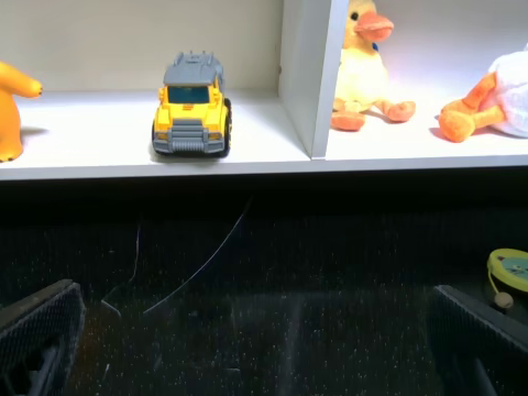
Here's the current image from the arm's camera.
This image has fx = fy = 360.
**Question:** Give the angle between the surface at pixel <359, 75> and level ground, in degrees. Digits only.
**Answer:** 61

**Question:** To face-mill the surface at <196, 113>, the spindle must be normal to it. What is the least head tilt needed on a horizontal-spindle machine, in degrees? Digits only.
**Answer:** 65

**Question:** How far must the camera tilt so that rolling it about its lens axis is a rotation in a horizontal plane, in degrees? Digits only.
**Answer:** 56

